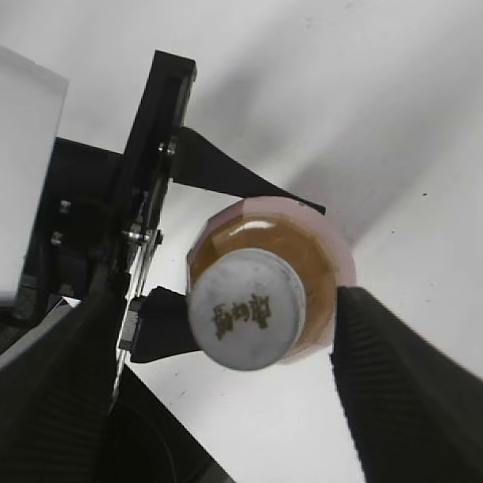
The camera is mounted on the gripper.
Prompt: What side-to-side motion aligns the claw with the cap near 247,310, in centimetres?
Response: 0.6 to the right

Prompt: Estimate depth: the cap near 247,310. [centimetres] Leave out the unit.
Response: 12.9

